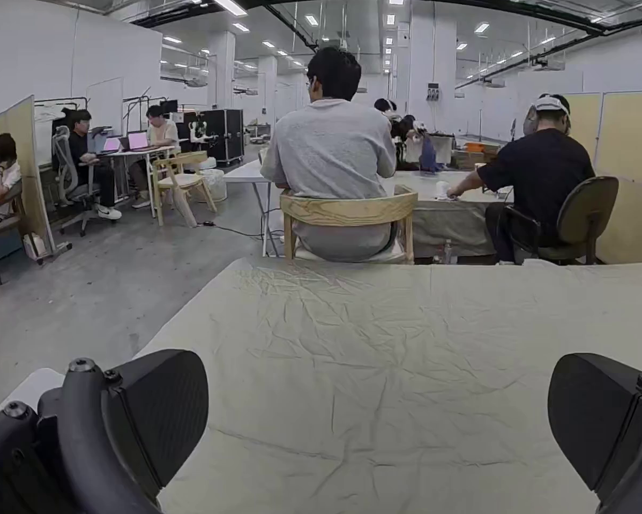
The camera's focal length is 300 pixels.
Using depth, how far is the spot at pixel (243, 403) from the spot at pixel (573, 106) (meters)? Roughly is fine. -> 3.16 m
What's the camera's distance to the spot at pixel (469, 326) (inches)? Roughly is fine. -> 28 in
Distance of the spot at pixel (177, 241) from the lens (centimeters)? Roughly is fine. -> 253 cm
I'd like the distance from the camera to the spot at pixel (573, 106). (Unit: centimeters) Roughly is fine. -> 184 cm
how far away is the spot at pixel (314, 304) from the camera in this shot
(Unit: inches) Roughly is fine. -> 34 in
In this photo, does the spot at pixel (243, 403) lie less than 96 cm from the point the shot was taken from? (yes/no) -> yes
